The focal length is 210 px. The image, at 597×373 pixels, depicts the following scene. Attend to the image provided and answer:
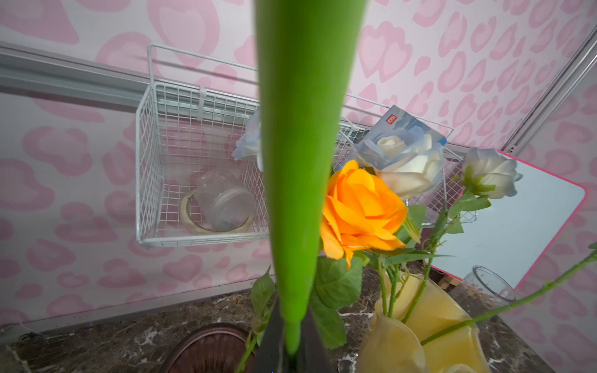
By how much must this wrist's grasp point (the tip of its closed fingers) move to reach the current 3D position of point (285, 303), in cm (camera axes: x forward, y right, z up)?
(-3.2, -0.2, 1.7)

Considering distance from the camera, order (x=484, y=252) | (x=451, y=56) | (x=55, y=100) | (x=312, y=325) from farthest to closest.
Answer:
(x=484, y=252)
(x=451, y=56)
(x=55, y=100)
(x=312, y=325)

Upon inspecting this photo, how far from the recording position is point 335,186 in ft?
0.44

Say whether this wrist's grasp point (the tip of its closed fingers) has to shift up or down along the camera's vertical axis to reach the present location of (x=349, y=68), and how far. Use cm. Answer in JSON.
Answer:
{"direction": "up", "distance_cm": 7.3}

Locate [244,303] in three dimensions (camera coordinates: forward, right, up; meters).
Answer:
(0.461, -0.104, -0.243)

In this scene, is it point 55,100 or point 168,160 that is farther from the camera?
point 168,160

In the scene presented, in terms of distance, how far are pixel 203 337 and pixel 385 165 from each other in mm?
231

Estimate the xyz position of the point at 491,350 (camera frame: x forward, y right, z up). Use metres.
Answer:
(0.523, 0.504, -0.388)

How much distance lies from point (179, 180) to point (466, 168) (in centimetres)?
45.6

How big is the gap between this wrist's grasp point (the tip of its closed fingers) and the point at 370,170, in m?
0.10

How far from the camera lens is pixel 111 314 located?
38.4 cm

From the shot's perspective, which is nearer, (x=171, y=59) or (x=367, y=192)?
(x=367, y=192)

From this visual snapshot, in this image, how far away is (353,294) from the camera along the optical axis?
0.15m

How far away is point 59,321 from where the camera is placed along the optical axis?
0.36 m

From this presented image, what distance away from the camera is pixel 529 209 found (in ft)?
1.84

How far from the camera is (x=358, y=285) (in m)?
0.15

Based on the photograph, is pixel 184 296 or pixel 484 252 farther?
pixel 484 252

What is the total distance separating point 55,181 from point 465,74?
2.405 ft

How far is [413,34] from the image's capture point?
1.153 ft

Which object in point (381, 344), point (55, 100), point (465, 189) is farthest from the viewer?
point (465, 189)

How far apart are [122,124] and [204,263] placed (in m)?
0.29

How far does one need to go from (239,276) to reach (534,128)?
913 millimetres

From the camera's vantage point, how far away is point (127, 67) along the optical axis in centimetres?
23.6

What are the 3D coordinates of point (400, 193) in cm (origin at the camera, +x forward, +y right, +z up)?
(14.8, 7.7, -0.5)

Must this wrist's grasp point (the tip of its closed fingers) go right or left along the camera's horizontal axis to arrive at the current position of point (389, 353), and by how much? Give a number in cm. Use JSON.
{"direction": "right", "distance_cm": 13.1}

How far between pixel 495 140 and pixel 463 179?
454 millimetres

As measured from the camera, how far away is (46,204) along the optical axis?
280 millimetres
